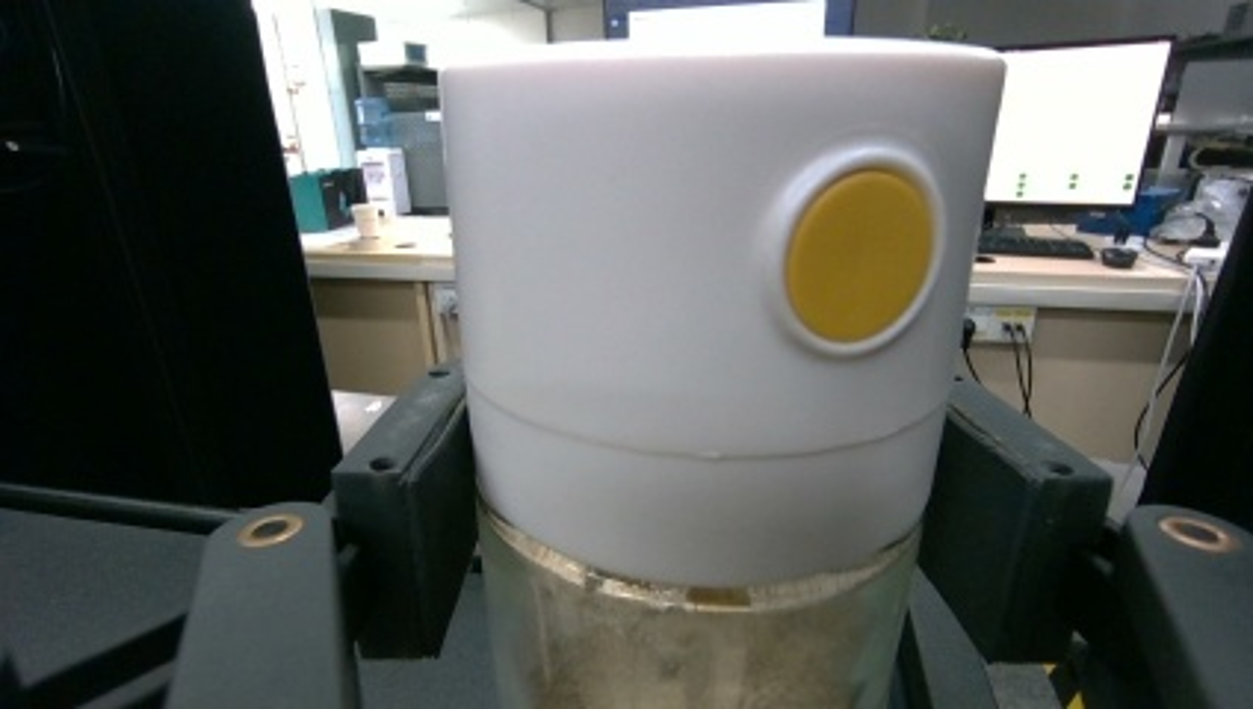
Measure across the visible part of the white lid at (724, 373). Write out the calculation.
Actual size ≈ 4.9 cm
Opposite edges: (720, 53), (727, 584)
Size in pixels = sqrt((727 - 720)^2 + (584 - 53)^2) = 531 px
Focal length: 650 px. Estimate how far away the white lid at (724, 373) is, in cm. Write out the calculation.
Distance = focal length * actual size / size in pixels = 650 * 4.9 / 531 = 6.0 cm
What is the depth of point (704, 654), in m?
0.07
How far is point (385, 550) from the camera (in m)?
0.07
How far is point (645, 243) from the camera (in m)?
0.06
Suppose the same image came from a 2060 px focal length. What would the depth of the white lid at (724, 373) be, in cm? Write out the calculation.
Distance = focal length * actual size / size in pixels = 2060 * 4.9 / 531 = 19.0 cm
